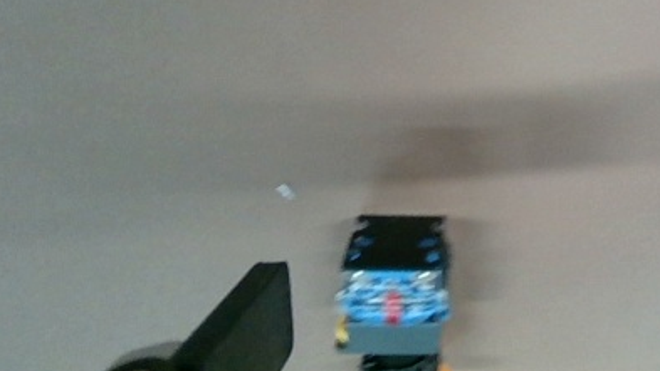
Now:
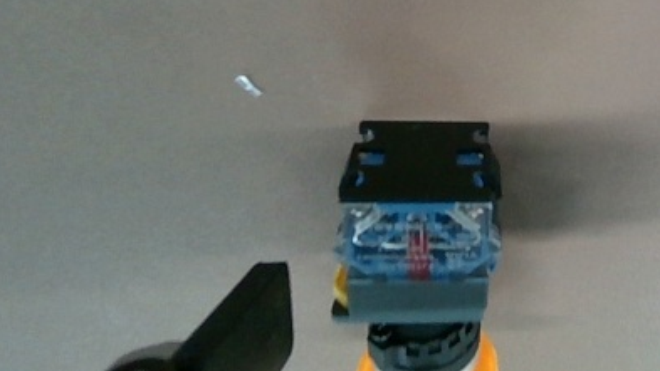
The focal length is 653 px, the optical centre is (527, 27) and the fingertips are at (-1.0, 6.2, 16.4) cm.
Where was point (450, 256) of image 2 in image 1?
[414, 307]
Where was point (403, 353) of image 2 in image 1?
out of view
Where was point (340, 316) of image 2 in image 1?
[340, 349]
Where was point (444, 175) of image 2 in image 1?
[412, 252]
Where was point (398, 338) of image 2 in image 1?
[381, 365]
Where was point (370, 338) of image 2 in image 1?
[362, 365]
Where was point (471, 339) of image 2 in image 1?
[432, 368]
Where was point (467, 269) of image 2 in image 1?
[425, 316]
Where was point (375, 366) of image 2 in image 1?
out of view
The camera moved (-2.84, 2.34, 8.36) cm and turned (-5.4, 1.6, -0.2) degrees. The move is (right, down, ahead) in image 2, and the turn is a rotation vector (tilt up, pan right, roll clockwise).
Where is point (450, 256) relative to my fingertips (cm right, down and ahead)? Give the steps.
Same point in image 1: (414, 307)
Lens distortion: small
Corrected for the turn = (414, 307) rotated by (5.4, -1.6, 0.2) degrees = (399, 238)
Shift in x = 399 - 450 = -51 px
Pixels from centre = 399 - 527 = -128 px
Depth = (focal length * move right - pixels from centre * move ahead) / shift = (653 * (-2.84) - (-128) * 8.36) / (-51) = (-1854.52 - (-1070.08)) / (-51) = -784.44 / (-51) = 15.4 cm
Right of the camera = (x - centre x) * depth / focal length = (450 - 527) * 15.4 / 653 = -1.8 cm
Down from the camera = (y - centre y) * depth / focal length = (256 - 27) * 15.4 / 653 = 5.4 cm
From the fingertips = (right, down, depth) - fingertips = (-1.8, 5.4, 15.4) - (-1.0, 6.2, 16.4) = (-0.8, -0.8, -1.0) cm
If I closed now, would that point be between the fingertips? yes
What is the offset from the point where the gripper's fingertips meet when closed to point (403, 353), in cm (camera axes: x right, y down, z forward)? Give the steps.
Same point in image 1: out of view, so can't triangulate
Depth ≈ 16.0 cm
Right of the camera = (x - centre x) * depth / focal length = (403 - 527) * 16.0 / 653 = -3.0 cm
Down from the camera = (y - centre y) * depth / focal length = (353 - 27) * 16.0 / 653 = 8.0 cm
From the fingertips = (right, down, depth) - fingertips = (-3.0, 8.0, 16.0) - (-1.0, 6.2, 16.4) = (-2.0, 1.8, -0.4) cm
If I closed now, would that point be between the fingertips? maybe
